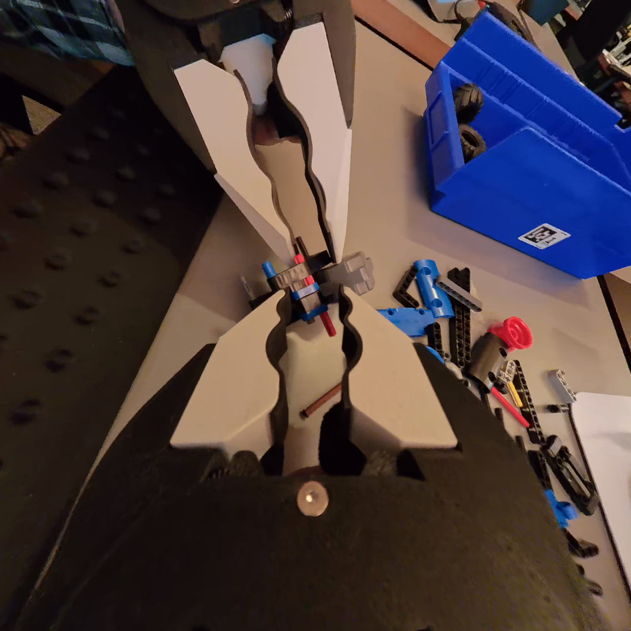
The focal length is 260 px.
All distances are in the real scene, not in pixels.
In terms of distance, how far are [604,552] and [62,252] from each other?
42.6 centimetres

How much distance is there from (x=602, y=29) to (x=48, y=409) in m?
2.810

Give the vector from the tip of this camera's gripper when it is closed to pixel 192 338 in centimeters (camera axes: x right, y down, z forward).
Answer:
(-7.4, 2.8, 0.5)

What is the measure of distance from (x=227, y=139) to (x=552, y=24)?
459.8cm

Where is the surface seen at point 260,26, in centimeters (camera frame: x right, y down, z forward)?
(-2.4, -12.9, 11.8)

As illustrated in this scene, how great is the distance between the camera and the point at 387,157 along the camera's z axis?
0.303 m

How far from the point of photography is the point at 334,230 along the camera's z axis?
0.140 meters

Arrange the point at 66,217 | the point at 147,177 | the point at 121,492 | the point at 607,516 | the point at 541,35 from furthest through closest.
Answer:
the point at 541,35, the point at 607,516, the point at 147,177, the point at 66,217, the point at 121,492

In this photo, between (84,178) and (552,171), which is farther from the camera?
(552,171)

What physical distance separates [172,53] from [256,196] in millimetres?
62

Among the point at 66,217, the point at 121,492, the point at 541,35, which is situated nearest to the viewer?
the point at 121,492

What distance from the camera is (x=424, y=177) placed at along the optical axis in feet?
1.034

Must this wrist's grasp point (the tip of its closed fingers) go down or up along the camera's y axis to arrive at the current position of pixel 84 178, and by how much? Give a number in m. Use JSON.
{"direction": "up", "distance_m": 0.062}

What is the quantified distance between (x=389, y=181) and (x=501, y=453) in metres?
0.290

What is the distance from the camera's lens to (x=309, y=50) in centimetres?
11.5

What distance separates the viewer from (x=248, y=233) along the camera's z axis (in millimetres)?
198

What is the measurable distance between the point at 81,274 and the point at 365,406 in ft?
0.490

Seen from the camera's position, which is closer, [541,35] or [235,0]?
[235,0]

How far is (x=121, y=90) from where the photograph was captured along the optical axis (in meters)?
0.179

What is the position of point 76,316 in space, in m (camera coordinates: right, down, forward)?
(-0.112, 0.001, 0.124)

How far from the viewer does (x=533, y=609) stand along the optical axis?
3.8 centimetres

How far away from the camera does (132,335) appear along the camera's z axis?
0.441 ft

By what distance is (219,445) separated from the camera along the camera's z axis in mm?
62

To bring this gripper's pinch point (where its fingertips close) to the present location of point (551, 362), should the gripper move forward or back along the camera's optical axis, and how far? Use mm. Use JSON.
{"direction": "forward", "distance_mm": 122}

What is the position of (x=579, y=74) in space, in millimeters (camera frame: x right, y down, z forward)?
(1638, -1491, 1640)

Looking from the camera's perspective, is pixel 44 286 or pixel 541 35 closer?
pixel 44 286

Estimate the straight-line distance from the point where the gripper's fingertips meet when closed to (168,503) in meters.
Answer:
0.118
